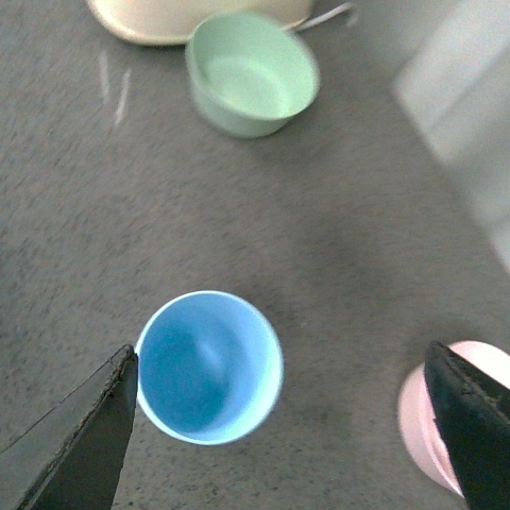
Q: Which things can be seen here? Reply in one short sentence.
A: There are blue, pink and mint-green cups, part of a cream-coloured object, a dark grey surface and two gripper fingers.
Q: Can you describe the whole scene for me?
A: A gripper with two dark fingers is looking down at a dark grey, speckled surface. A blue cup sits between the fingers, with a pink one partly hidden on the right and a mint-green one further back. A cream-coloured object is cut off at the top edge, and a pale surface fills the upper right corner.
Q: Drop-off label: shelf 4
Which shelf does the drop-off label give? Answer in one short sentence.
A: The label gives shelf 4.
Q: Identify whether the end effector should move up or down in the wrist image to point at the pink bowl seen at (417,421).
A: Down.
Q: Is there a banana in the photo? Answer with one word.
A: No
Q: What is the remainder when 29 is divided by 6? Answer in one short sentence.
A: The remainder is 5.
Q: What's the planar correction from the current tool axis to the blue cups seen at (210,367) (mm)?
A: Left by 33 mm, down by 149 mm.
